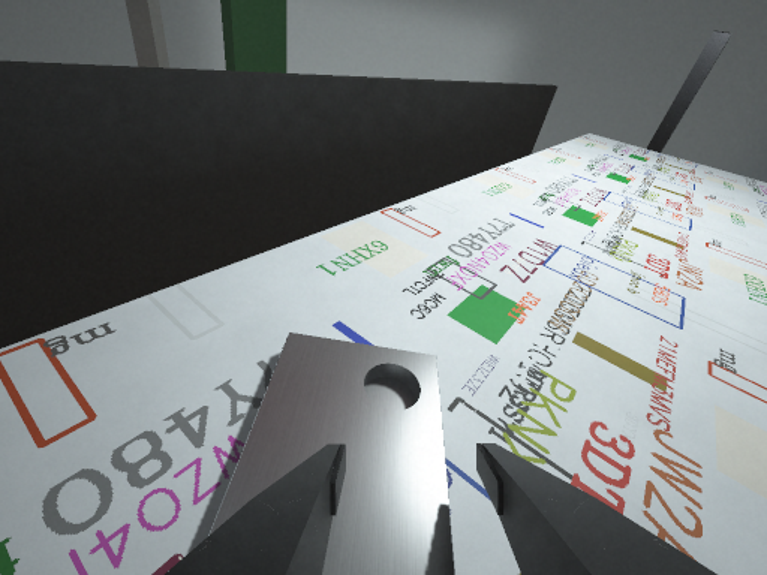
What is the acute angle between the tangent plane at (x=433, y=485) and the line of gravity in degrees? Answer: About 90 degrees
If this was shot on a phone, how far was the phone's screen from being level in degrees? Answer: About 55 degrees
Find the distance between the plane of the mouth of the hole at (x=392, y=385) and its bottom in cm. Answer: About 1.3cm
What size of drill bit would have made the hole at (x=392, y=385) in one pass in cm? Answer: About 3.5cm
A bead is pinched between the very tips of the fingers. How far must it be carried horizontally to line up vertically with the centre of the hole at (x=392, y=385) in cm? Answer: About 5.2cm
